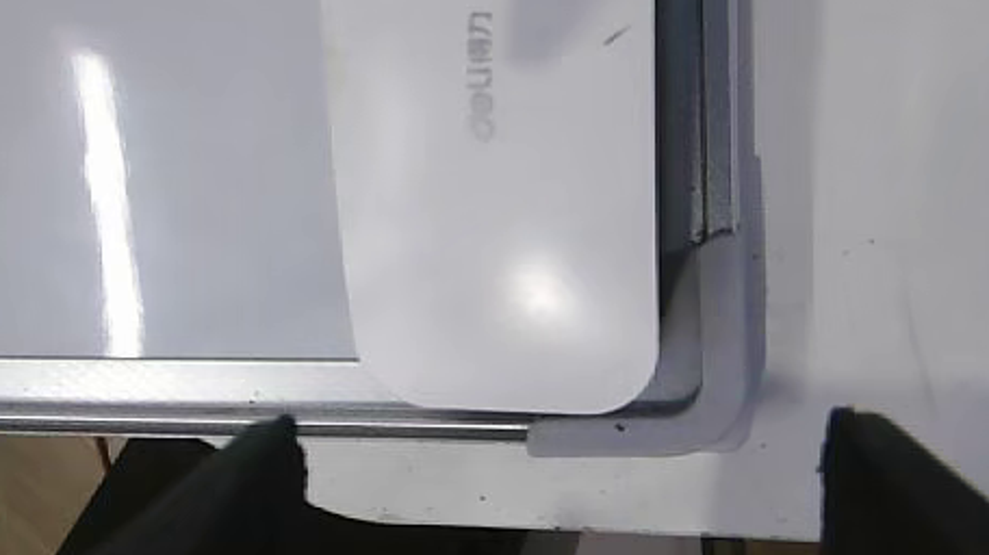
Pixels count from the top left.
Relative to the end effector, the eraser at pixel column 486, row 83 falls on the left.
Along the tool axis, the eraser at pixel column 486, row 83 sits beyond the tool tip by 9cm.
